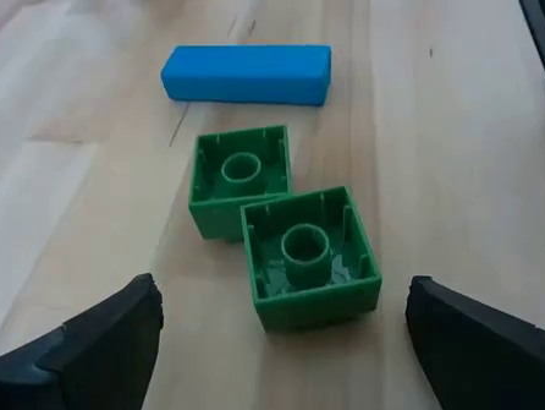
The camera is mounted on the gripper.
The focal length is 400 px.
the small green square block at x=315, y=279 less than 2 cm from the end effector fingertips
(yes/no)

Yes.

